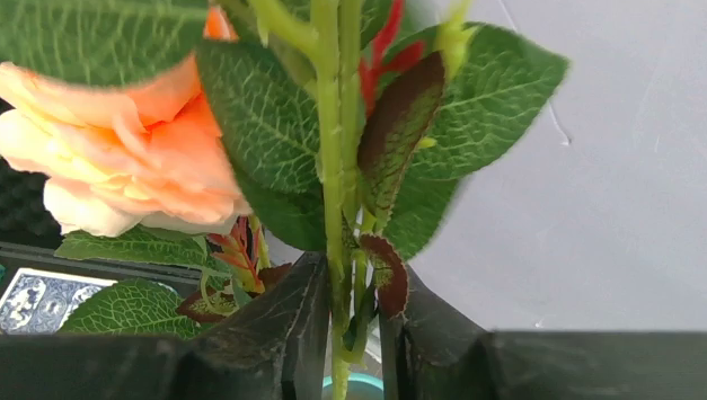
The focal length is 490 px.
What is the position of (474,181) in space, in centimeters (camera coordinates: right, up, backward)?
(8.4, 1.3, -33.9)

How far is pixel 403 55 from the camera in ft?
0.328

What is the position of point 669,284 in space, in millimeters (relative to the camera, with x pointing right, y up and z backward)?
(199, -53, -301)

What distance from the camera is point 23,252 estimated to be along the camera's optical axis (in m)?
0.454

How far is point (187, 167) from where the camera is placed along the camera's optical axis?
110mm

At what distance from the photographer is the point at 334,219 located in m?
0.113

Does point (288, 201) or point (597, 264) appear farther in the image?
point (597, 264)

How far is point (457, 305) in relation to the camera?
44.4cm

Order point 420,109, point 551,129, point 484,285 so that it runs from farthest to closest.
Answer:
1. point 484,285
2. point 551,129
3. point 420,109

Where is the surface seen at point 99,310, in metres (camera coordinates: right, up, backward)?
(-0.085, -0.037, -0.164)

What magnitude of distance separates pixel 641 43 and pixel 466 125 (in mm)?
178

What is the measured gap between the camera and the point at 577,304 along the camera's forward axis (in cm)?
35.8

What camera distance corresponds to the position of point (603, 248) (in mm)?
312

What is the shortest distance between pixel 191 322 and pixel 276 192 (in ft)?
0.280

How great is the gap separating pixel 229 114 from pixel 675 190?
258mm

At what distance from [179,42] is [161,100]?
1.29 inches

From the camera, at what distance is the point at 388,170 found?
103mm

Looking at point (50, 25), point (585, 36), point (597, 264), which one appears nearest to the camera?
point (50, 25)

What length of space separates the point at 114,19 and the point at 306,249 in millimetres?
66

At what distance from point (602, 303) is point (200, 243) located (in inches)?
12.07

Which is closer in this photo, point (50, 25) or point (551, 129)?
point (50, 25)

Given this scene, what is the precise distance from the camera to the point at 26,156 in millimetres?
112
